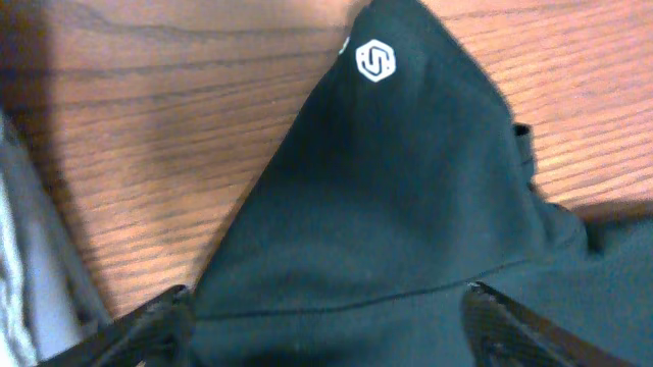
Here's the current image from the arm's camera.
required jaw opening for the white logo at (374, 54) - 18 mm
direct distance the white logo at (374, 54)–the black garment at (393, 213) - 76 mm
